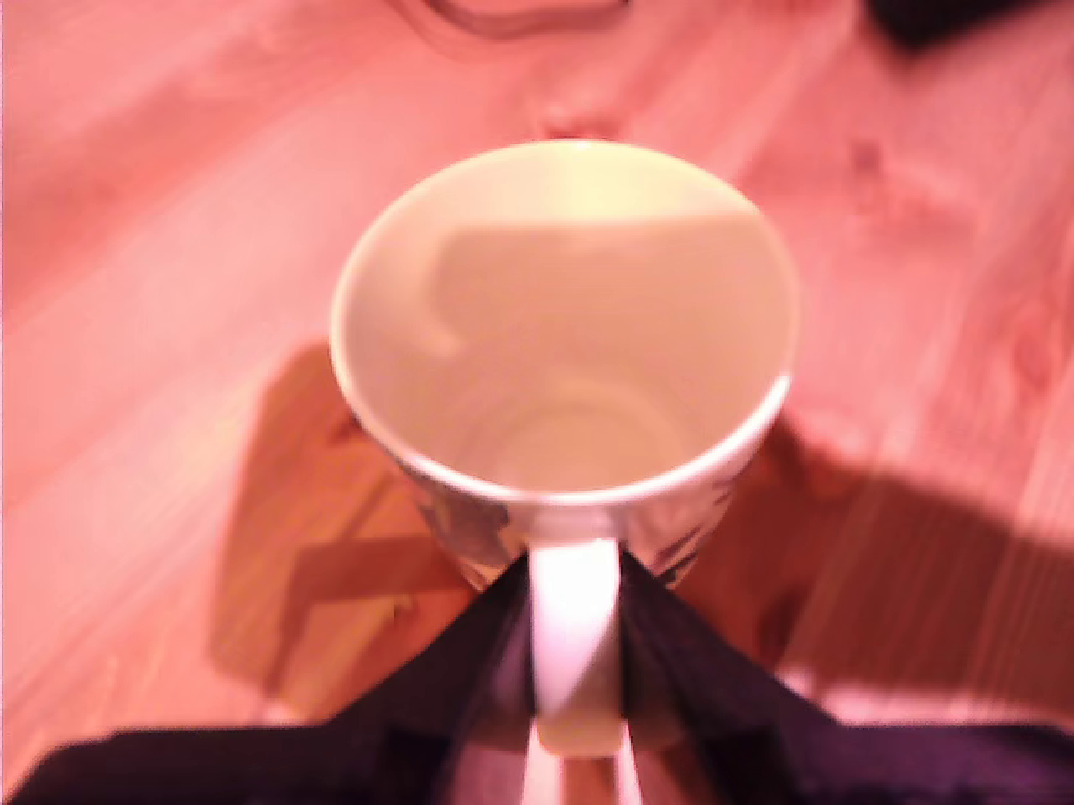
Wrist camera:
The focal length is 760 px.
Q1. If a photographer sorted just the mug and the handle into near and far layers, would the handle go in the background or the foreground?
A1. The foreground

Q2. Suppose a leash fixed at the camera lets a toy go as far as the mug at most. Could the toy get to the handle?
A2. Yes

